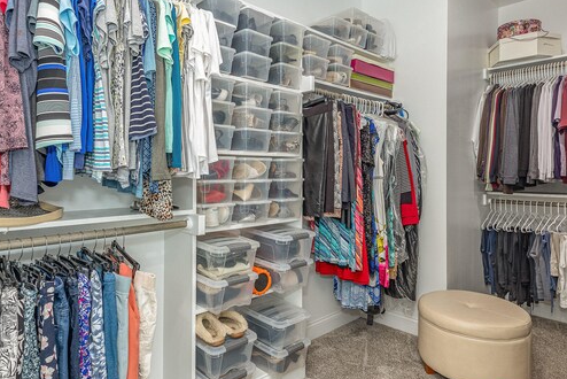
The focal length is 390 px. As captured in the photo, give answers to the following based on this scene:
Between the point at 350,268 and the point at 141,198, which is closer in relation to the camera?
the point at 141,198

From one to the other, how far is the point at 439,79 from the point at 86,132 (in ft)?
7.63

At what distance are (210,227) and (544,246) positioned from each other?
2484mm

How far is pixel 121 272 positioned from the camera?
1404 millimetres

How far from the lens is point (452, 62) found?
2.76 meters

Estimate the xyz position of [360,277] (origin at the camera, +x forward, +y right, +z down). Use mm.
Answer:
(2418, 477, 544)

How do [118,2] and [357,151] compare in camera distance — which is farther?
[357,151]

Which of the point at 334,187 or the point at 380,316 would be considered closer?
the point at 334,187

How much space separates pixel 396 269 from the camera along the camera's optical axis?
2607mm

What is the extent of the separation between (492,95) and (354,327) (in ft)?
6.62

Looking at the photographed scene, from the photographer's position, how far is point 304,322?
2.05 m

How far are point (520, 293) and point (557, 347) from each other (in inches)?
16.5

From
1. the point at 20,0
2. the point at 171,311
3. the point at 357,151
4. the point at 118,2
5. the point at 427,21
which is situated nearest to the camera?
the point at 20,0

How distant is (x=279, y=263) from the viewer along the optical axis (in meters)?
2.02

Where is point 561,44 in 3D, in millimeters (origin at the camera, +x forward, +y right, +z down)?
(3064, 2128, -1109)

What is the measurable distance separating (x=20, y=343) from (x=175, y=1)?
134cm

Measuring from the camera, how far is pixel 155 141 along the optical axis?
143 centimetres

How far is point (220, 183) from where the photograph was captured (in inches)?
71.9

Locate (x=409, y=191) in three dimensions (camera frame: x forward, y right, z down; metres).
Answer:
(2.56, 0.82, 0.01)

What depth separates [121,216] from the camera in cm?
149

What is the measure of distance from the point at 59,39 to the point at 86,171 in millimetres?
416

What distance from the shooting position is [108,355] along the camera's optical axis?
1.35m

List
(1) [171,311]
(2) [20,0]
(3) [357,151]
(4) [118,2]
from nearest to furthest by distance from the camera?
(2) [20,0] < (4) [118,2] < (1) [171,311] < (3) [357,151]
